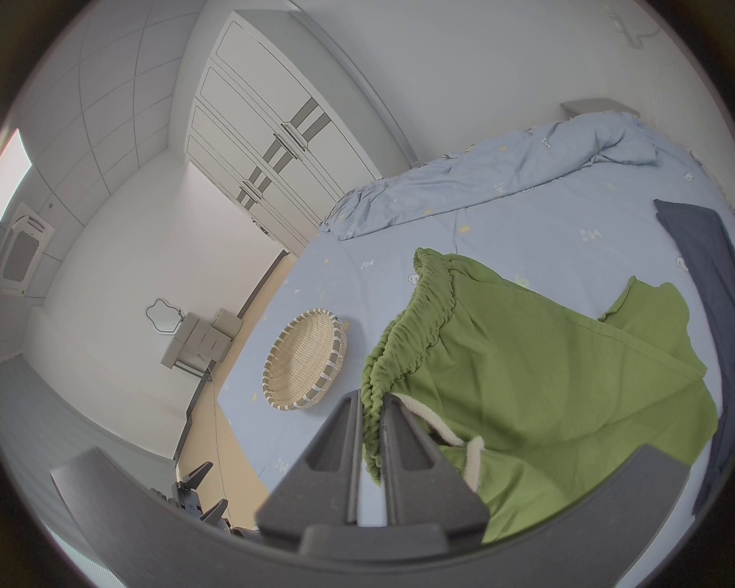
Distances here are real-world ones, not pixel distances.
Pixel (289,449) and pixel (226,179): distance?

79.6 inches

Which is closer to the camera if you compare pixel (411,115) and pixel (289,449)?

pixel (289,449)

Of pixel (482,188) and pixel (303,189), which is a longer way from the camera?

pixel (303,189)

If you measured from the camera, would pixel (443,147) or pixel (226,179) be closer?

pixel (443,147)

